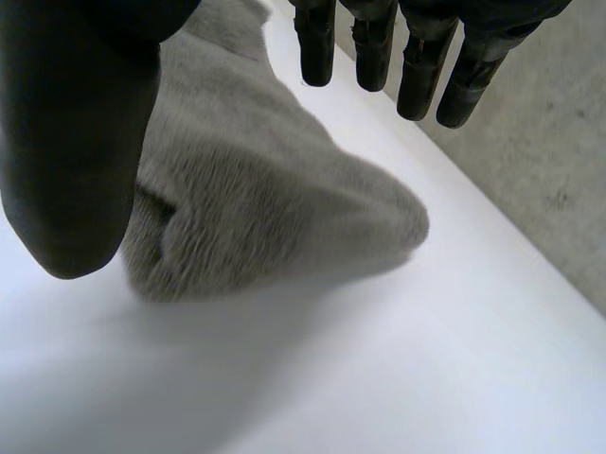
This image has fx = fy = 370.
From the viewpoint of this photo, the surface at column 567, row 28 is 51.8 centimeters away.
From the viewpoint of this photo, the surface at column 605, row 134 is 50.1 centimeters away.
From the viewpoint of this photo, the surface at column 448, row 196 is 53.8 centimeters away.
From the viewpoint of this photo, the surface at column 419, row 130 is 65.4 centimeters away.
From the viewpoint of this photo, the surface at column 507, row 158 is 58.3 centimeters away.
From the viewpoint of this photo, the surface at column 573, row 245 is 53.6 centimeters away.
